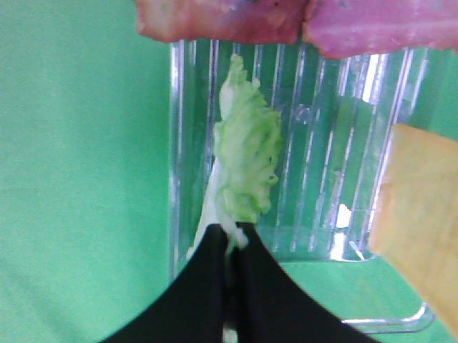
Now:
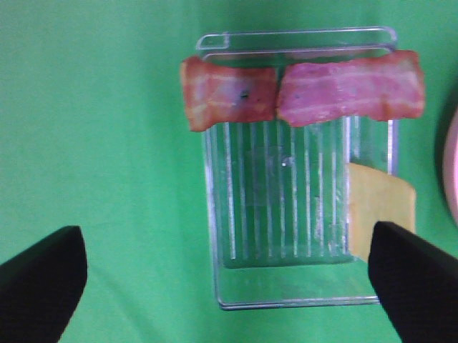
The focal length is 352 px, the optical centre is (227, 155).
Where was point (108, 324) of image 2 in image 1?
[13, 329]
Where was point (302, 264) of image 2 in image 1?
[299, 261]
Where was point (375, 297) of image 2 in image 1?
[409, 320]
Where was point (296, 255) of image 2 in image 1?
[294, 248]
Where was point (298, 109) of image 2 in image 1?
[339, 28]
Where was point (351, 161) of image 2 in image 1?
[400, 121]
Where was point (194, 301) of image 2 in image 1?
[143, 303]
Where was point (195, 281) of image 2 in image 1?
[146, 277]
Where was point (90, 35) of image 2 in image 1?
out of view
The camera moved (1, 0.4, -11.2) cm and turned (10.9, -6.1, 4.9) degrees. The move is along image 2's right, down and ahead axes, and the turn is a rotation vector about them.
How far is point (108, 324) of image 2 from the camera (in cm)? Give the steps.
In image 1: (13, 329)
Lens distortion: small
With the camera's turn undone = (13, 329) rotated by (-10.9, 6.1, -4.9) degrees = (58, 427)
Disparity in y = 427 - 324 = 103 px
Pixels from centre = 427 - 155 = 272 px
Depth = (focal length * move down - pixels from centre * move ahead) / disparity = (352 * 0.4 - 272 * (-11.2)) / 103 = (140.8 - (-3046.4)) / 103 = 3187.2 / 103 = 30.9 cm
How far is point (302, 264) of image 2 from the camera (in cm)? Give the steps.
In image 1: (299, 261)
Lens distortion: small
With the camera's turn undone = (299, 261) rotated by (-10.9, 6.1, -4.9) degrees = (360, 335)
Disparity in y = 335 - 264 = 71 px
Pixels from centre = 335 - 155 = 180 px
Depth = (focal length * move down - pixels from centre * move ahead) / disparity = (352 * 0.4 - 180 * (-11.2)) / 71 = (140.8 - (-2016)) / 71 = 2156.8 / 71 = 30.4 cm
